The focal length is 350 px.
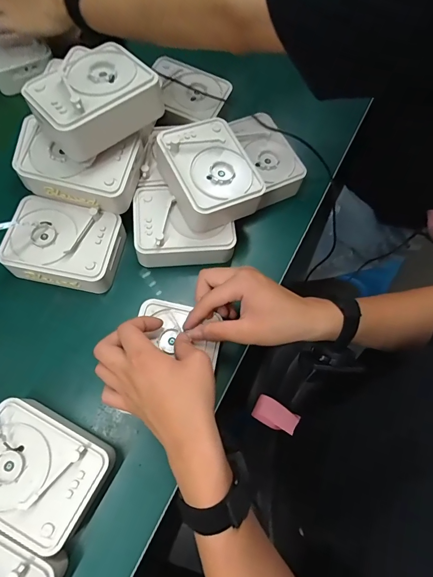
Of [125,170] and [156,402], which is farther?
[125,170]

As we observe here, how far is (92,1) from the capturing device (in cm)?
42.5

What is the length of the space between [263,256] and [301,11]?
0.300 metres

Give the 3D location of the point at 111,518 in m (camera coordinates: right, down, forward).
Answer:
(-0.110, 0.241, 0.364)

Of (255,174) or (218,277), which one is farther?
(255,174)

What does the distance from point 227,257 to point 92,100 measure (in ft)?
0.756

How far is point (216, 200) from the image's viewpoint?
0.396m

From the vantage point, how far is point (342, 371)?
15.23 inches

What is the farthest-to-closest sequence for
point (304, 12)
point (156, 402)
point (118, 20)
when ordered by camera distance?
point (118, 20) → point (304, 12) → point (156, 402)

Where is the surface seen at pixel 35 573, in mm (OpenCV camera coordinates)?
(-162, 254, 309)

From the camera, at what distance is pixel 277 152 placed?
0.486 meters

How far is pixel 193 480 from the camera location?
10.97 inches

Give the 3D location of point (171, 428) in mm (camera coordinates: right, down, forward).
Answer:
(-37, 117, 290)

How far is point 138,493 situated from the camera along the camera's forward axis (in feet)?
1.228

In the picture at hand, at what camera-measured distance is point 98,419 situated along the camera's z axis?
15.33 inches

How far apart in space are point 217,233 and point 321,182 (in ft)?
0.652

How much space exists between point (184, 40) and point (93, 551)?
0.583 m

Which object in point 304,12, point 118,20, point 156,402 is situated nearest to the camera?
point 156,402

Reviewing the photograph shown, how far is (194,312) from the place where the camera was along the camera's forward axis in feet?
1.226

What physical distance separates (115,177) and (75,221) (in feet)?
0.251

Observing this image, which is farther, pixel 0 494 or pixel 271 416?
pixel 271 416

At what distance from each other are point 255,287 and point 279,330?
0.161 feet

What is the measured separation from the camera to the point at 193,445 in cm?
28.6
